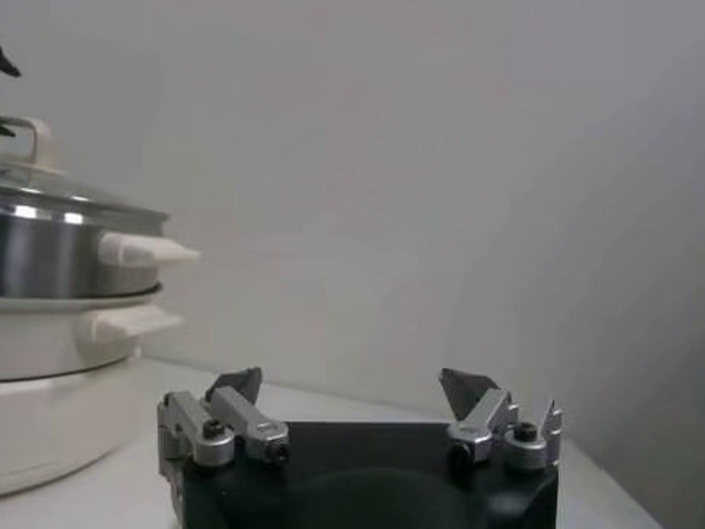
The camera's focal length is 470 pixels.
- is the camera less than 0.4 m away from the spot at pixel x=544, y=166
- no
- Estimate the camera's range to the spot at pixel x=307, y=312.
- 0.698 m, roughly.
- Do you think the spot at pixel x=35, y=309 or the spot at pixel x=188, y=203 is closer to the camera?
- Pretty sure it's the spot at pixel x=35, y=309.
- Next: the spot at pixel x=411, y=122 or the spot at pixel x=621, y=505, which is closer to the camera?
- Closer: the spot at pixel x=621, y=505
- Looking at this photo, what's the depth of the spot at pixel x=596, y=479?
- Looks like 0.551 m.
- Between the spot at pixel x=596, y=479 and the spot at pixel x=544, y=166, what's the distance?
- Roughly 0.404 m in a straight line.
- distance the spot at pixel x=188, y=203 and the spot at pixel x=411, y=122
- 0.351 m
